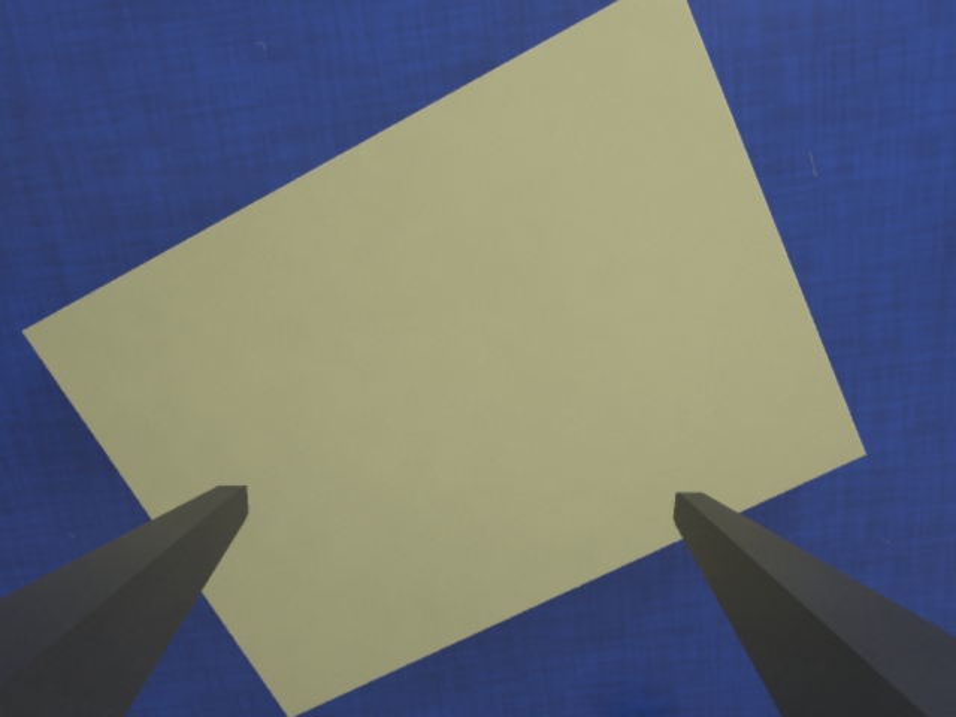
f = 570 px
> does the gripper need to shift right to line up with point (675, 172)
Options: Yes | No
Yes
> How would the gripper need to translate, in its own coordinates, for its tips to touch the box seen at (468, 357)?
1 mm right, 20 mm up, 70 mm forward
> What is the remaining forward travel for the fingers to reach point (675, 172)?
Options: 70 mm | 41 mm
70 mm
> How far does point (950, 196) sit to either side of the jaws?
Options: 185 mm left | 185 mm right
185 mm right
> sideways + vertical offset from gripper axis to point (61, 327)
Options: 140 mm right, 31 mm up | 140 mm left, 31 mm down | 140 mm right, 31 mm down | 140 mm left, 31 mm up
140 mm left, 31 mm up
